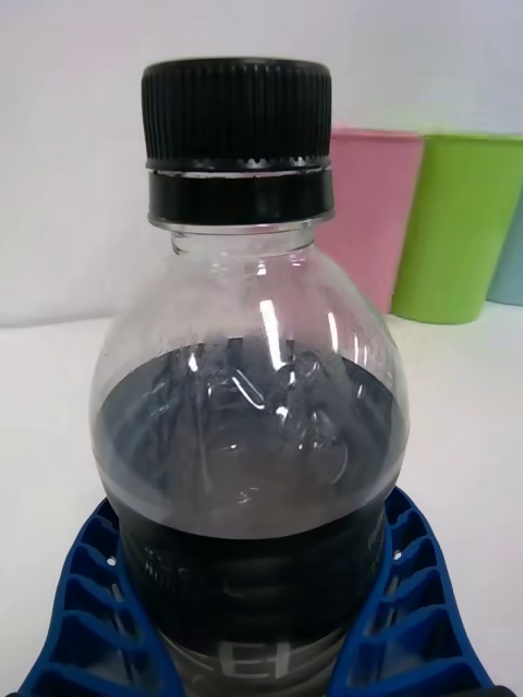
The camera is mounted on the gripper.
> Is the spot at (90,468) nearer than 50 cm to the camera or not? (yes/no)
Yes.
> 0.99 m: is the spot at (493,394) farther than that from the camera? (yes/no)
No.
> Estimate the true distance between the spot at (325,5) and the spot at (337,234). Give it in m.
approx 0.270 m
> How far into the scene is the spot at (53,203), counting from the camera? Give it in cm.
Close to 47.1 cm.
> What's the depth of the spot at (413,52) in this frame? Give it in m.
Around 0.534 m.
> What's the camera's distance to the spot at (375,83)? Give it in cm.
Close to 53.5 cm.
